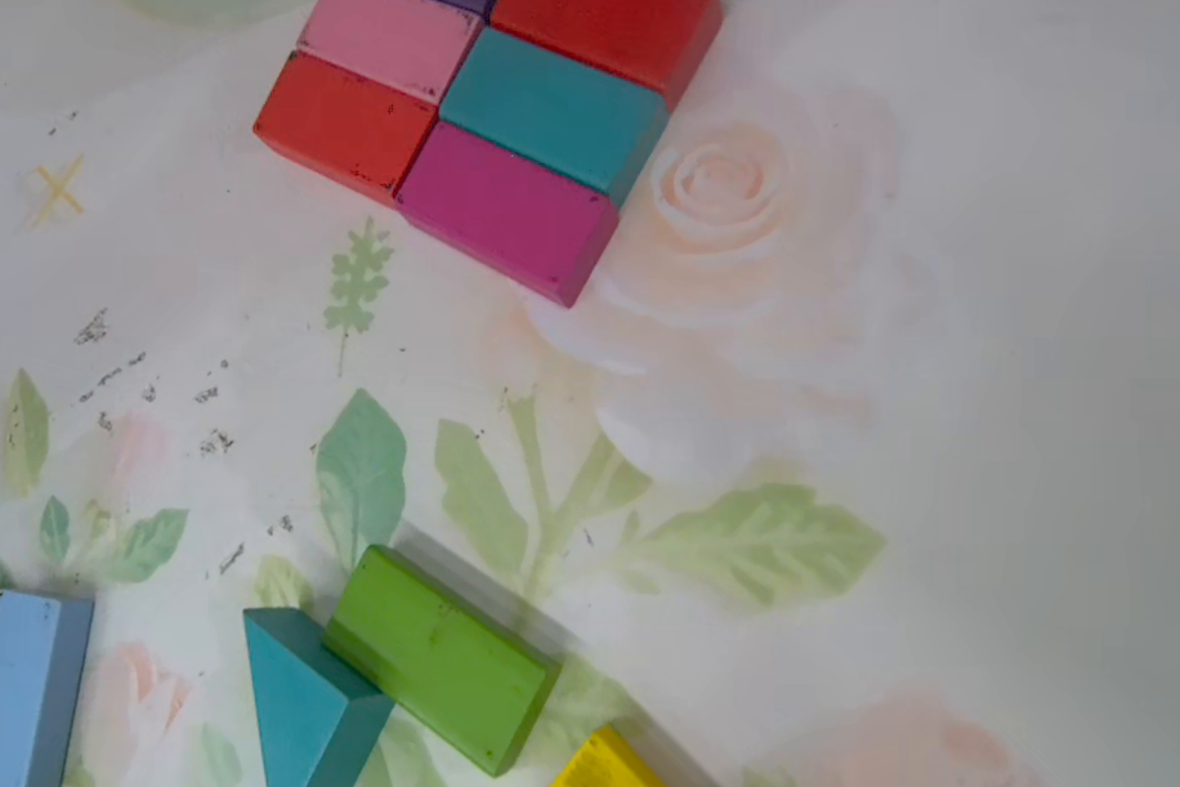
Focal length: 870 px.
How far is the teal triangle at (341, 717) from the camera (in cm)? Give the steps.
Real size ≈ 3.4 cm
Edges: (257, 729), (389, 711)
Size in the image = √((389 − 257)² + (729 − 711)²) = 133 px
Depth = focal length × real size / size in the image = 870 × 3.4 / 133 = 22.2 cm
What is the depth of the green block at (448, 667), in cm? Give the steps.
Real size ≈ 6.1 cm
Edges: (344, 594), (533, 726)
Size in the image = √((533 − 344)² + (726 − 594)²) = 231 px
Depth = focal length × real size / size in the image = 870 × 6.1 / 231 = 23.0 cm
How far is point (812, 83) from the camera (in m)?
0.236
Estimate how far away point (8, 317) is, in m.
0.328
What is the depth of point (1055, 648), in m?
0.192
